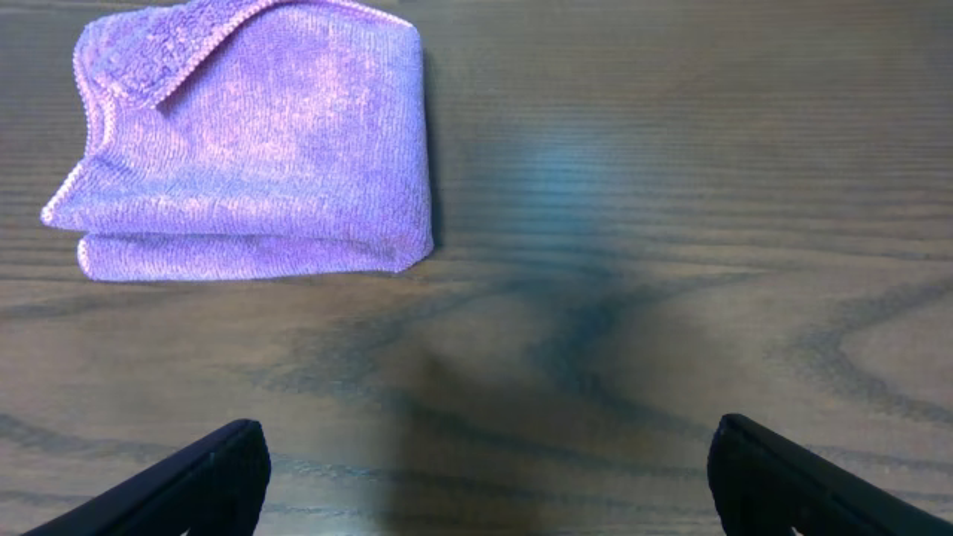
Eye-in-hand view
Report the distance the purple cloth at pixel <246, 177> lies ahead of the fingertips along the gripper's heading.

12.2 centimetres along the approach axis.

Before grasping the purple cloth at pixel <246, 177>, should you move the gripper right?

No.

